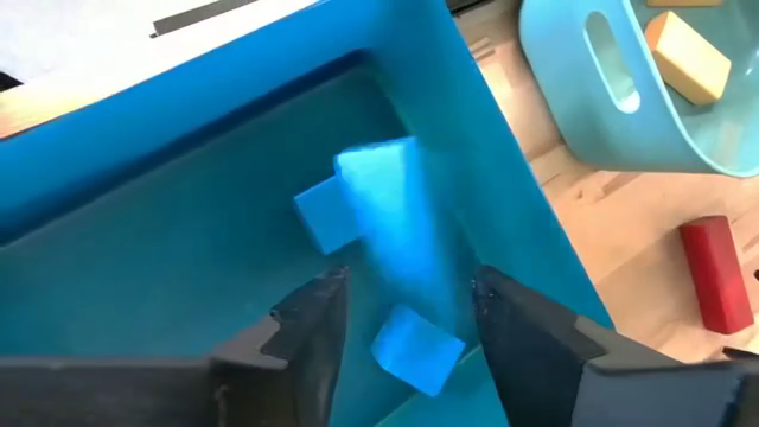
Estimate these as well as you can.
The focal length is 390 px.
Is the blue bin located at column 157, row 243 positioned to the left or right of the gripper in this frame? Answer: Left
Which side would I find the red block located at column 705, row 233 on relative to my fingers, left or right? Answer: Right
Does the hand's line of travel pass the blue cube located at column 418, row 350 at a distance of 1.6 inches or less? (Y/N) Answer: N
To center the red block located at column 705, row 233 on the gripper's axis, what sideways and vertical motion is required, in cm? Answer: 19.8 centimetres right; 3.8 centimetres down
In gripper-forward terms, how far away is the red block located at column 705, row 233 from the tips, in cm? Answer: ~13.1 centimetres
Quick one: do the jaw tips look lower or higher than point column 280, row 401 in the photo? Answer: Higher
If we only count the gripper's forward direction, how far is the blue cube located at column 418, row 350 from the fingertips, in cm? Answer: ~4.8 centimetres
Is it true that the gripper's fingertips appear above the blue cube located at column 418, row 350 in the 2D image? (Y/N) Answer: Y
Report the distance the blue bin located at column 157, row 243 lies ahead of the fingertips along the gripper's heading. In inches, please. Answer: ~2.5 inches
